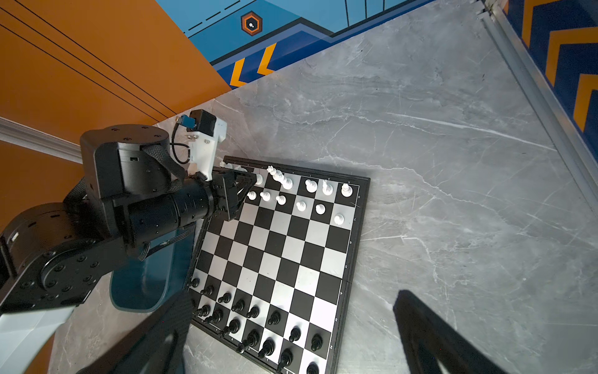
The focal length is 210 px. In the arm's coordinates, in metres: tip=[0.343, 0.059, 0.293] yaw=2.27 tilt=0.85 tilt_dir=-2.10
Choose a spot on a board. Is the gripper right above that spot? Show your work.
Board: at (279, 256)
Going straight down, the gripper lands at: (351, 268)
Error right in the picture ~ -0.121 m
Error up in the picture ~ 0.017 m
Picture right, in the arm's axes = (cos(yaw), sin(yaw)) = (cos(2.27), sin(2.27)) = (-0.644, 0.765)
Picture up, in the arm's axes = (-sin(yaw), cos(yaw)) = (-0.765, -0.644)
Move = error right * picture right + error up * picture up = -0.121 * (-0.644, 0.765) + 0.017 * (-0.765, -0.644) = (0.065, -0.104) m
New position = tip + move = (0.343, 0.059) + (0.065, -0.104) = (0.408, -0.045) m
Distance to move = sqrt(0.065**2 + (-0.104)**2) = 0.123 m
Lined up (within 0.02 m)? 0.123 >= 0.02, so no
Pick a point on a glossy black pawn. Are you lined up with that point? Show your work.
Glossy black pawn: at (275, 317)
Going straight down, the gripper lands at: (351, 268)
Error right in the picture ~ -0.125 m
Error up in the picture ~ -0.070 m
Picture right, in the arm's axes = (cos(yaw), sin(yaw)) = (cos(2.27), sin(2.27)) = (-0.644, 0.765)
Picture up, in the arm's axes = (-sin(yaw), cos(yaw)) = (-0.765, -0.644)
Move = error right * picture right + error up * picture up = -0.125 * (-0.644, 0.765) + (-0.070) * (-0.765, -0.644) = (0.134, -0.051) m
New position = tip + move = (0.343, 0.059) + (0.134, -0.051) = (0.477, 0.008) m
Distance to move = sqrt(0.134**2 + (-0.051)**2) = 0.143 m
Lined up (within 0.02 m)? 0.143 >= 0.02, so no
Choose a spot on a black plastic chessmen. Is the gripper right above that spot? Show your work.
Black plastic chessmen: at (316, 340)
Going straight down, the gripper lands at: (351, 268)
Error right in the picture ~ -0.058 m
Error up in the picture ~ -0.094 m
Picture right, in the arm's axes = (cos(yaw), sin(yaw)) = (cos(2.27), sin(2.27)) = (-0.644, 0.765)
Picture up, in the arm's axes = (-sin(yaw), cos(yaw)) = (-0.765, -0.644)
Move = error right * picture right + error up * picture up = -0.058 * (-0.644, 0.765) + (-0.094) * (-0.765, -0.644) = (0.109, 0.016) m
New position = tip + move = (0.343, 0.059) + (0.109, 0.016) = (0.452, 0.075) m
Distance to move = sqrt(0.109**2 + 0.016**2) = 0.110 m
Lined up (within 0.02 m)? 0.110 >= 0.02, so no
